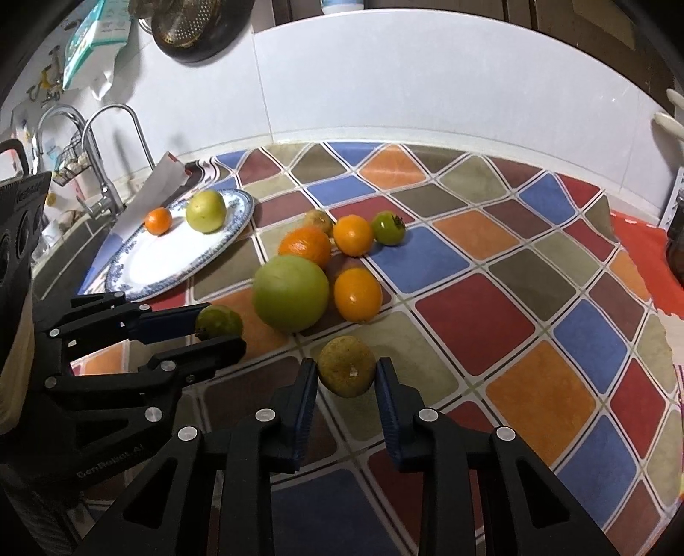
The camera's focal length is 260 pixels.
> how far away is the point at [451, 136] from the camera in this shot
0.294 metres, roughly.
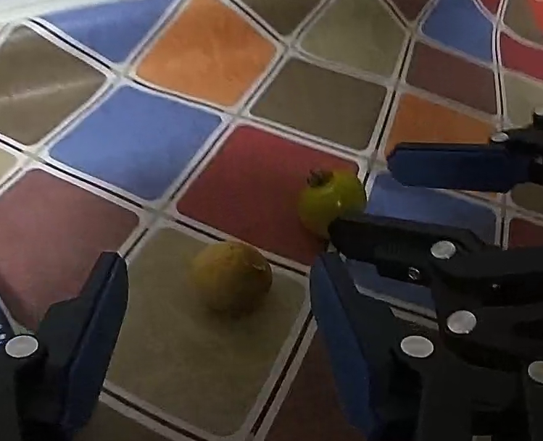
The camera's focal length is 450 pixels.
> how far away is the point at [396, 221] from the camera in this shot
0.139 metres, roughly.
